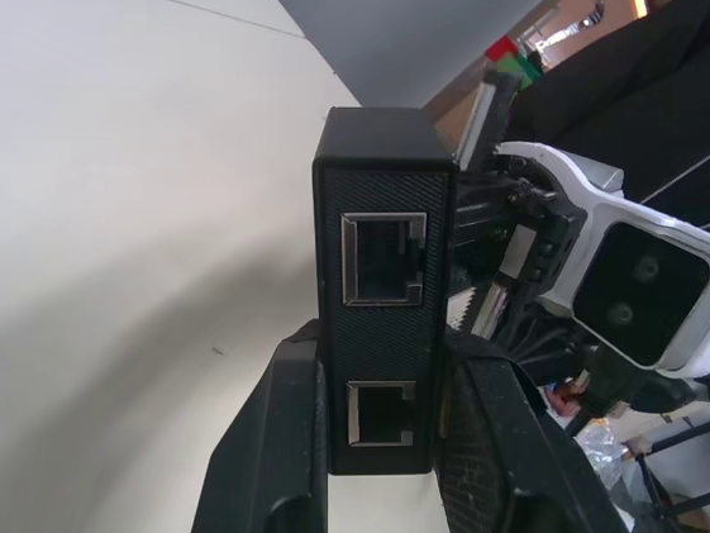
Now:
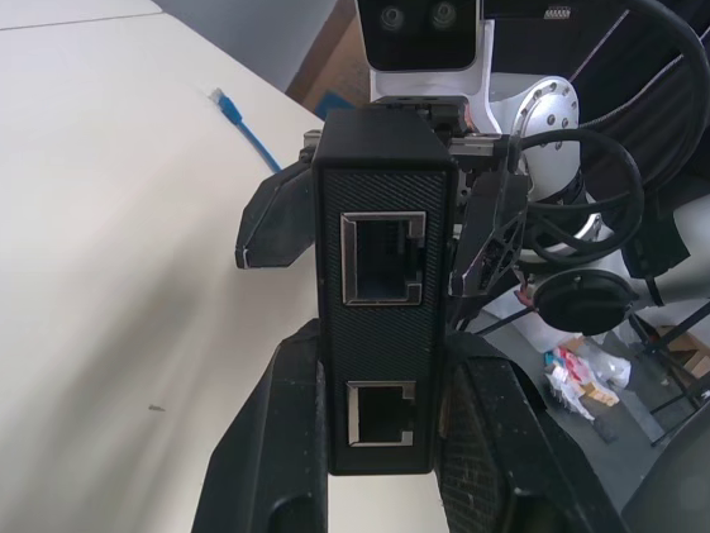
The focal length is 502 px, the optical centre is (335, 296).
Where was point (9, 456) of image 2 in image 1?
[83, 334]
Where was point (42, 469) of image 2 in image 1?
[106, 358]
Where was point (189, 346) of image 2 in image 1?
[257, 311]
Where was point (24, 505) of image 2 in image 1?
[83, 383]
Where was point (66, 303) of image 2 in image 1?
[165, 230]
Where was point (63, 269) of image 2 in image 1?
[171, 202]
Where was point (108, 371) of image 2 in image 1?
[184, 301]
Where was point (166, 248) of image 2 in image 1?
[259, 222]
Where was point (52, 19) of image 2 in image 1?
[216, 9]
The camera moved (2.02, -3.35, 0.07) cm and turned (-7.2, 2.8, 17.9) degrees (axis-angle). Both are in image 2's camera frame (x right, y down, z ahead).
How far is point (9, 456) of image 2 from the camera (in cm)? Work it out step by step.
In image 1: (83, 334)
Lens distortion: small
Without the rotation = (83, 334) rotated by (7.2, -2.8, -17.9) degrees = (70, 353)
Parallax in y = 353 - 456 = -103 px
Pixels from centre = 353 - 296 = 57 px
Depth = (focal length * move down - pixels from centre * move ahead) / parallax = (502 * (-3.35) - 57 * 0.07) / (-103) = (-1681.7 - 3.99) / (-103) = -1685.69 / (-103) = 16.4 cm
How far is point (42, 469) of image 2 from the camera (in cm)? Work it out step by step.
In image 1: (106, 358)
Lens distortion: small
Without the rotation = (106, 358) rotated by (7.2, -2.8, -17.9) degrees = (101, 368)
Parallax in y = 368 - 469 = -101 px
Pixels from centre = 368 - 296 = 72 px
Depth = (focal length * move down - pixels from centre * move ahead) / parallax = (502 * (-3.35) - 72 * 0.07) / (-101) = (-1681.7 - 5.04) / (-101) = -1686.74 / (-101) = 16.7 cm
